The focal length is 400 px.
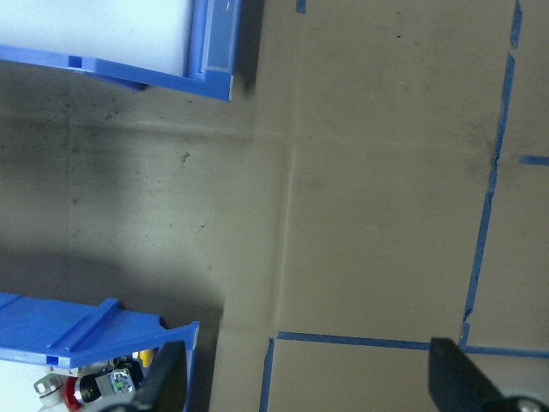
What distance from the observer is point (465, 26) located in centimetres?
43.3

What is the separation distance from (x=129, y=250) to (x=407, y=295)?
337 mm

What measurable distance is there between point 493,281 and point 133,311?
43.7 centimetres

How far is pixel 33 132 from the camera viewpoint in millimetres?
444

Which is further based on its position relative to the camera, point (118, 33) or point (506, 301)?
point (506, 301)

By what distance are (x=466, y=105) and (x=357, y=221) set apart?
178 millimetres

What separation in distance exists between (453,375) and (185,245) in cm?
38.0

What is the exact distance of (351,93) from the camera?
0.443 m

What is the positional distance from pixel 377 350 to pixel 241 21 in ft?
1.370

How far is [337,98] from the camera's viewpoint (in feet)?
1.455

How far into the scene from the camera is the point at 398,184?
0.460 m

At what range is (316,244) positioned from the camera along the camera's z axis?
470mm

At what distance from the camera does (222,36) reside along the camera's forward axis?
0.380m

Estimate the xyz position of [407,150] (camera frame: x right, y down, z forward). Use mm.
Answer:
(149, -63, 454)

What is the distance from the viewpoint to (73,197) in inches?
17.97

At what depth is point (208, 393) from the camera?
1.638 ft

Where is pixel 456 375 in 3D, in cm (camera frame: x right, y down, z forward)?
(5.6, 5.3, 12.3)

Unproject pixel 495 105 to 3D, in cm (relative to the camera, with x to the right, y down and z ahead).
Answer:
(24.6, -11.3, 44.7)

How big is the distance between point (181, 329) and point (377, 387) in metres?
0.259

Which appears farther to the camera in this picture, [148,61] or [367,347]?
[367,347]
